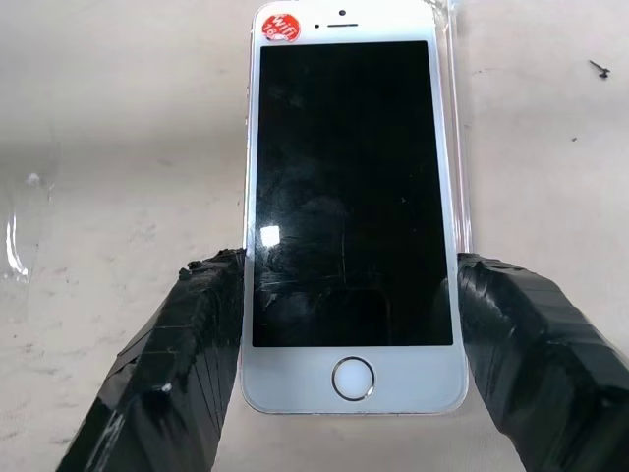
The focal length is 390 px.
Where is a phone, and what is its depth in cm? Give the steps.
Position in the image: (352, 324)
Edges: (246, 207), (451, 207)
Size in the image = 451 - 246 = 205 px
Physical size ~ 5.5 cm
Distance from the camera = focal length * physical size / size in the image = 390 * 5.5 / 205 = 10.5 cm
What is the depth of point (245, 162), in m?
0.122
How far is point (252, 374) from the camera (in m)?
0.095
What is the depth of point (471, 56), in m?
0.129
